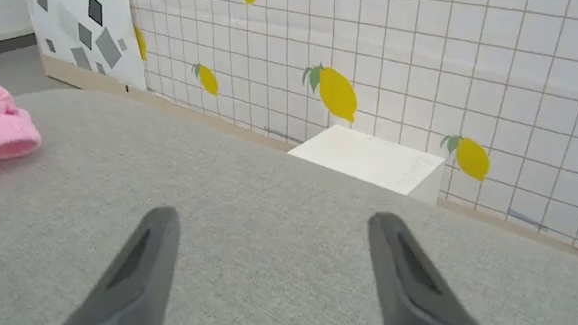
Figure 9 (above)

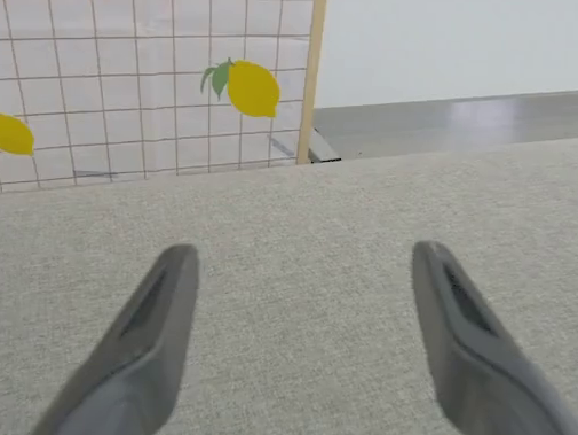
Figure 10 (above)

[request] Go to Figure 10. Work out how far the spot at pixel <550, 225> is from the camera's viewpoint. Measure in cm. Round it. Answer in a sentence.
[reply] The scene depth at the spot at pixel <550, 225> is 30 cm.
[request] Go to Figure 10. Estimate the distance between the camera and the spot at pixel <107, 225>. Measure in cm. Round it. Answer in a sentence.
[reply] From the lens, the spot at pixel <107, 225> is about 27 cm away.
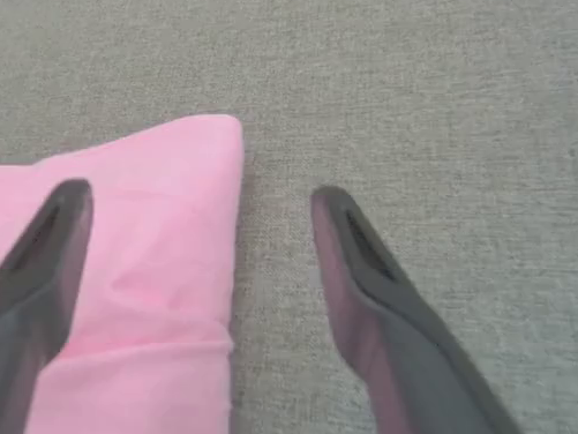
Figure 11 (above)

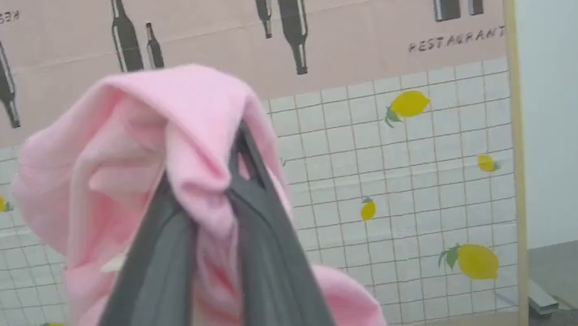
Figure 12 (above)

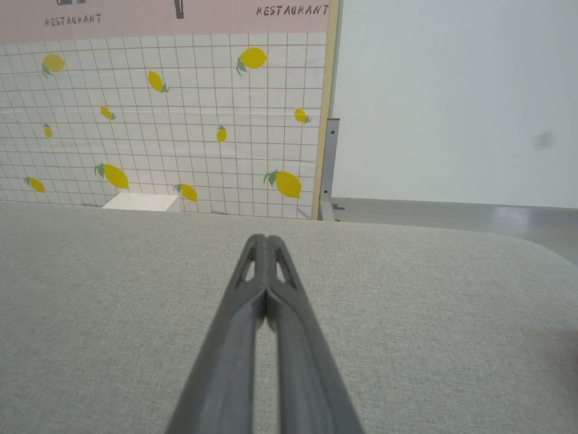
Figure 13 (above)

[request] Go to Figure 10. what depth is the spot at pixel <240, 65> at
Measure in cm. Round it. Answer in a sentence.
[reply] The spot at pixel <240, 65> lies at roughly 80 cm from the camera.
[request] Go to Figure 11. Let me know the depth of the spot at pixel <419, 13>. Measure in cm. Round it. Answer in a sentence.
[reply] The range from the camera to the spot at pixel <419, 13> is 22 cm.
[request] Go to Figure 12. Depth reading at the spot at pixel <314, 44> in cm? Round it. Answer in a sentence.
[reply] The spot at pixel <314, 44> appears at a camera distance of 74 cm.
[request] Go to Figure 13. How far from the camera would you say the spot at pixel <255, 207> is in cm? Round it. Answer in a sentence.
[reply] The estimated depth of the spot at pixel <255, 207> from the camera is 98 cm.
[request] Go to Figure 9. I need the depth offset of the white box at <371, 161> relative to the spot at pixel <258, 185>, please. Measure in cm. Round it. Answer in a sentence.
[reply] The depth gap between the spot at pixel <258, 185> and the farther white box at <371, 161> is 50 cm.
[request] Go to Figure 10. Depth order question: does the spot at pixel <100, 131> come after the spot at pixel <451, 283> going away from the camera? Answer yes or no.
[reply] yes
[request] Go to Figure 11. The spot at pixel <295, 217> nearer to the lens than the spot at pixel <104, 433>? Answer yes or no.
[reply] no
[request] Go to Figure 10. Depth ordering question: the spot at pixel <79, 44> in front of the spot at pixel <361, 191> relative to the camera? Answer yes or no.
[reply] no
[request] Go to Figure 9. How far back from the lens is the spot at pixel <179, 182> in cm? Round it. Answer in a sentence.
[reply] The estimated depth of the spot at pixel <179, 182> from the camera is 32 cm.
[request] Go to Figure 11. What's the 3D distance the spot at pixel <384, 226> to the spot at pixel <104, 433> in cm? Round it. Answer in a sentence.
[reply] From the spot at pixel <384, 226> to the spot at pixel <104, 433> it is 10 cm.
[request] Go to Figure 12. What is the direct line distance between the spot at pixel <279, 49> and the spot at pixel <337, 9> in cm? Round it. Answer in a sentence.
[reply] A string stretched from the spot at pixel <279, 49> to the spot at pixel <337, 9> would measure 13 cm.
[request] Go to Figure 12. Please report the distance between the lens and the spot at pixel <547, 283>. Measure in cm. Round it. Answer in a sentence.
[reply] Measured from the camera, the spot at pixel <547, 283> is 115 cm away.
